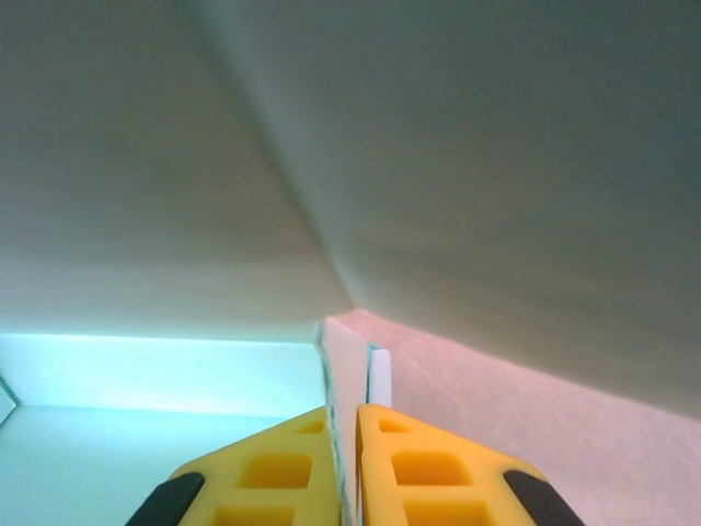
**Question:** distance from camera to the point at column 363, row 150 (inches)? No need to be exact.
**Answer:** ~8 inches

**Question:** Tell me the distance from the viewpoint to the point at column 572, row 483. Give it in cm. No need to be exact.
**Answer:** ~14 centimetres

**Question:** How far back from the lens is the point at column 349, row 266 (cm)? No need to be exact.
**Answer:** ~18 centimetres

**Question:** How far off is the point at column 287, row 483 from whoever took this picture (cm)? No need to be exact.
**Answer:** ~7 centimetres

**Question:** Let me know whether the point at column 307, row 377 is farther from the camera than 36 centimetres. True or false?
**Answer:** false

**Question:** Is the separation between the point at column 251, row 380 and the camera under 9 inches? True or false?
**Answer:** true

